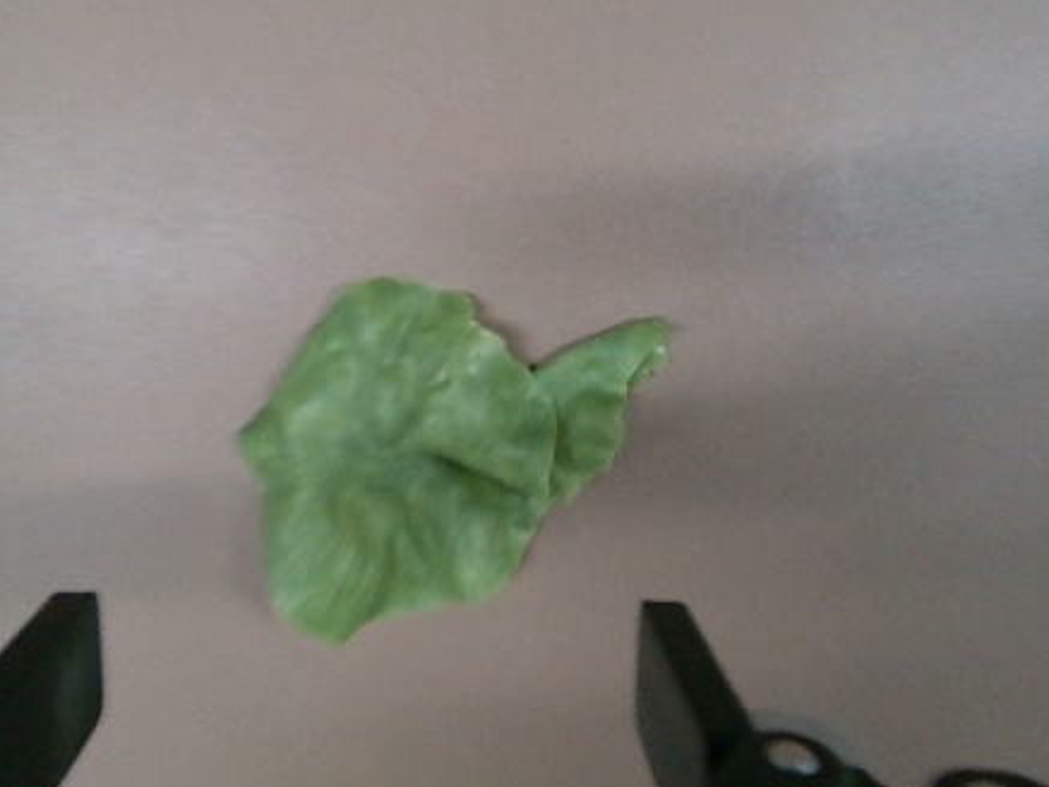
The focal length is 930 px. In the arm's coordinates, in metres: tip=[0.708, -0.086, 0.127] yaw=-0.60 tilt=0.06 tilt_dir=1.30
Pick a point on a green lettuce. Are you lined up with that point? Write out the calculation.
Green lettuce: pixel (409, 452)
Where the gripper would land: (405, 486)
Offset right in the picture ≈ 0.002 m
Offset up in the picture ≈ 0.012 m
Picture right, in the arm's axes = (cos(yaw), sin(yaw)) = (cos(-0.60), sin(-0.60)) = (0.825, -0.565)
Picture up, in the arm's axes = (-sin(yaw), cos(yaw)) = (0.565, 0.825)
Move = offset right × picture right + offset up × picture up = 0.002 × (0.825, -0.565) + 0.012 × (0.565, 0.825) = (0.008, 0.009) m
Goal = tip + move = (0.708, -0.086) + (0.008, 0.009) = (0.716, -0.077) m
Distance to move = √(0.008² + 0.009²) = 0.012 m
Lined up (within 0.02 m)? 0.012 < 0.02, so yes
